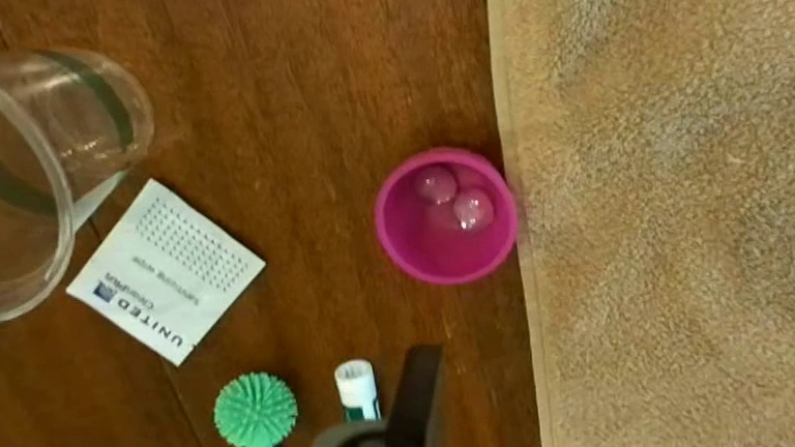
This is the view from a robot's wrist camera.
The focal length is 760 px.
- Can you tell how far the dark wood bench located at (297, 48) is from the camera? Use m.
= 0.323
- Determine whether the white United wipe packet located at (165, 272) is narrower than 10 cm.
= Yes
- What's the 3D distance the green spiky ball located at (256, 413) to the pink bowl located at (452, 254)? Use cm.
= 13.0
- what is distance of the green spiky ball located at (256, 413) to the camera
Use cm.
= 37.8
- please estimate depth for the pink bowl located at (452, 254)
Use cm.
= 35.1
